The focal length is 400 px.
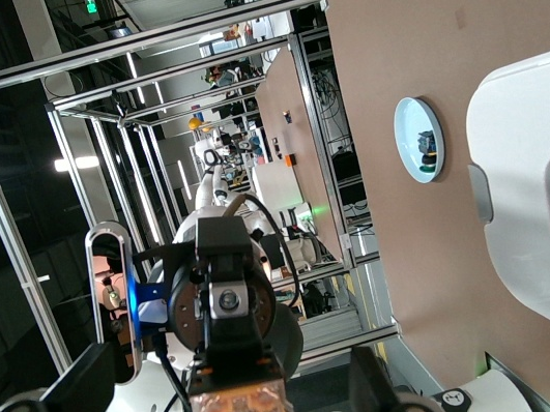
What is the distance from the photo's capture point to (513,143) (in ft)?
1.169

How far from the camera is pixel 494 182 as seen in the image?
15.65 inches

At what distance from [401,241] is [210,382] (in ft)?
3.573

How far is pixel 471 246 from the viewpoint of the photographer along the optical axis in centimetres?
78.7

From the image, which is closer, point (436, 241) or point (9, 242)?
point (436, 241)

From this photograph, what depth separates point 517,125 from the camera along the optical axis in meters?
0.346

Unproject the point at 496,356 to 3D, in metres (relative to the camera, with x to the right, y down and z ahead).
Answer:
(0.441, 0.300, 0.804)

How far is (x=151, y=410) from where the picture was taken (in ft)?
1.737

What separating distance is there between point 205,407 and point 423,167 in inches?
31.59

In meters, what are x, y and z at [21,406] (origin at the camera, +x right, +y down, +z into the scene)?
(-0.066, 0.052, 0.100)

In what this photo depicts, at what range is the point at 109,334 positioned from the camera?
0.937 ft

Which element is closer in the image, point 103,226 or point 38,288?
point 103,226

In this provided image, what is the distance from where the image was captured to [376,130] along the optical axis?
1121 mm

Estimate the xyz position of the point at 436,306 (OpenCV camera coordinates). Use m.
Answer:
(0.415, 0.259, 1.037)

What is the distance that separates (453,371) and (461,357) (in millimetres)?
99

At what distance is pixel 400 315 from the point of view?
1369mm

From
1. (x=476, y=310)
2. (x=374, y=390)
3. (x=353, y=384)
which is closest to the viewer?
(x=374, y=390)

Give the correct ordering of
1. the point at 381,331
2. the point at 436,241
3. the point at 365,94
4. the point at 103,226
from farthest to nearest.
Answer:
1. the point at 381,331
2. the point at 365,94
3. the point at 436,241
4. the point at 103,226

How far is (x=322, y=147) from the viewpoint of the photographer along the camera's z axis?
2.016 meters

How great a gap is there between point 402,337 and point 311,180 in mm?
1192

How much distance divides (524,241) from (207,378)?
13.69 inches

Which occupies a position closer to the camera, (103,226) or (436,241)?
(103,226)

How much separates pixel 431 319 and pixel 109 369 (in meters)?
1.103
